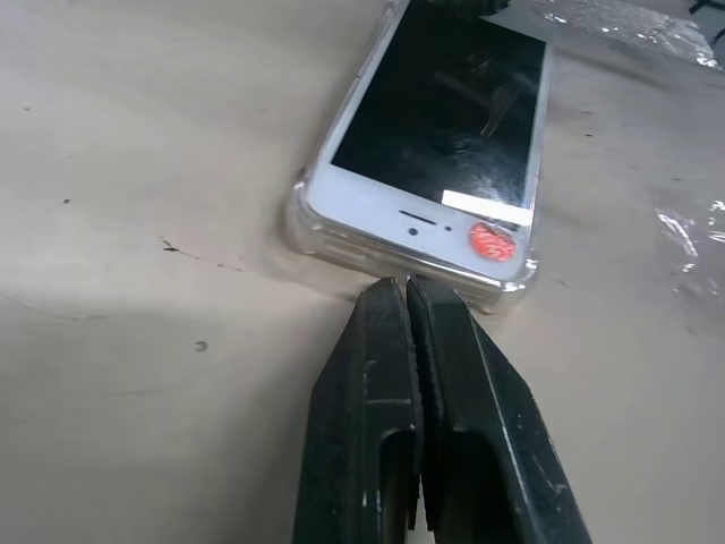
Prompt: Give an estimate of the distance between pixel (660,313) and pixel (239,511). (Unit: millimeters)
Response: Approximately 115 mm

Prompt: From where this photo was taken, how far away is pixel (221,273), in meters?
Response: Approximately 0.099 m

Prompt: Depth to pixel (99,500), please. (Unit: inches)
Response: Approximately 2.8 in

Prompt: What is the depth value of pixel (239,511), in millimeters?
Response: Approximately 74 mm

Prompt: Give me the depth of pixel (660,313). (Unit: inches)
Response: Approximately 4.7 in

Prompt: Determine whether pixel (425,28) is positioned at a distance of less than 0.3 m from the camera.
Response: Yes

